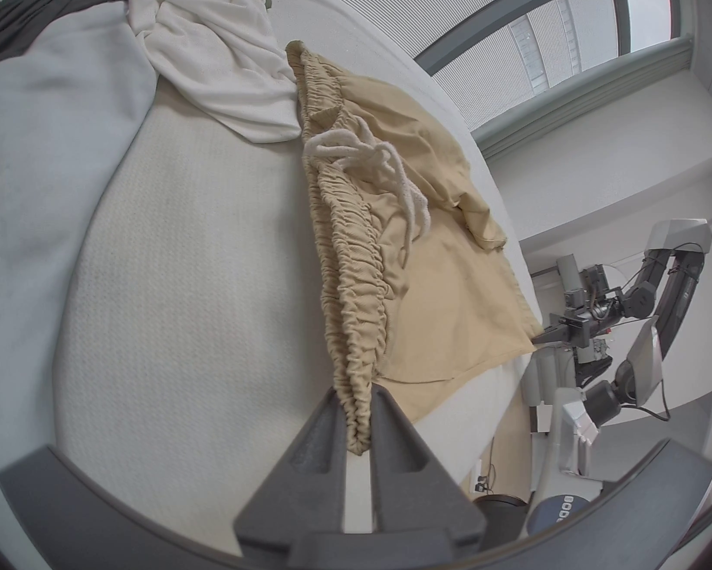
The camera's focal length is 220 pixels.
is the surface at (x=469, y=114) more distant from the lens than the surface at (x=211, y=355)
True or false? true
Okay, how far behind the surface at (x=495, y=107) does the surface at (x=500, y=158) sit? approx. 15.7 inches
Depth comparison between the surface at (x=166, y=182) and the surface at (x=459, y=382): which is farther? the surface at (x=459, y=382)
